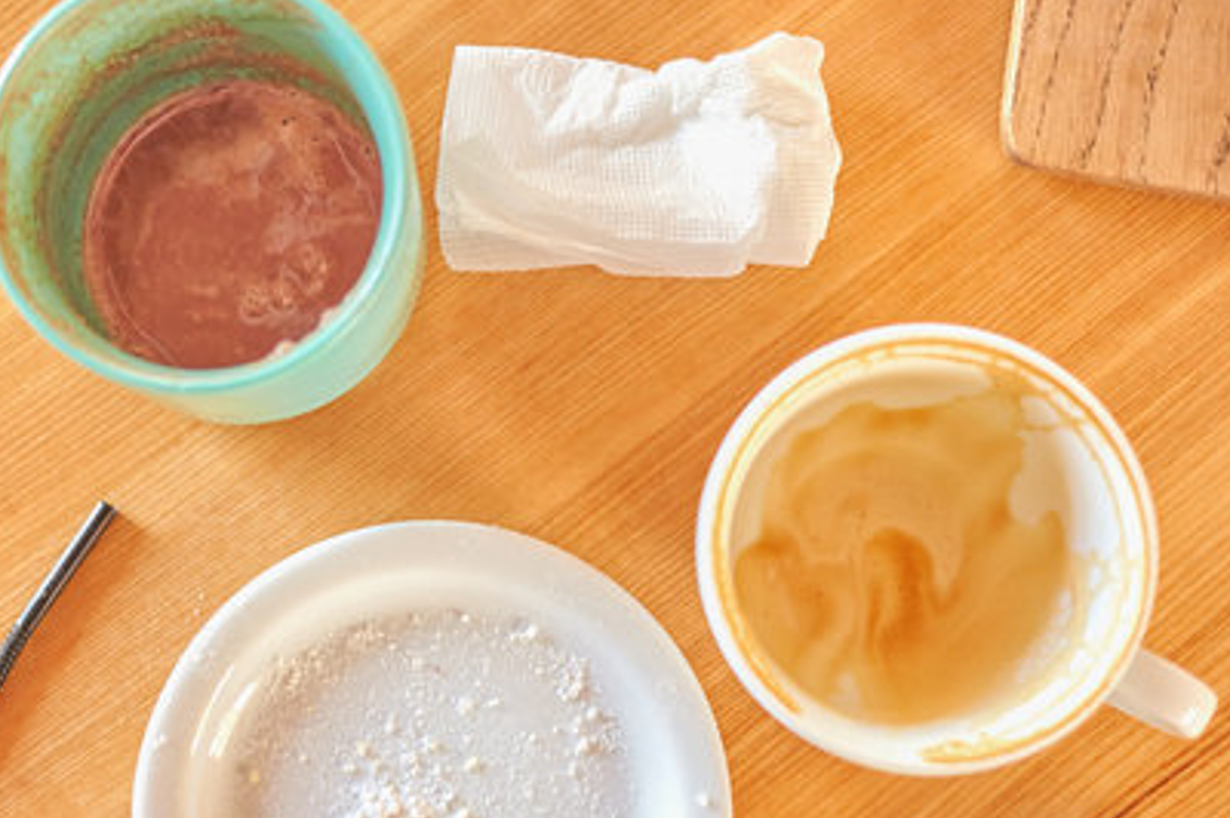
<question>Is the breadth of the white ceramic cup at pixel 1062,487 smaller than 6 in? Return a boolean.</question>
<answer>true</answer>
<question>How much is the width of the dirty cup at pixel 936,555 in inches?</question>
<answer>3.9 in</answer>
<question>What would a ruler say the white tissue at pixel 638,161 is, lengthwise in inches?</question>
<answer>3.5 in</answer>
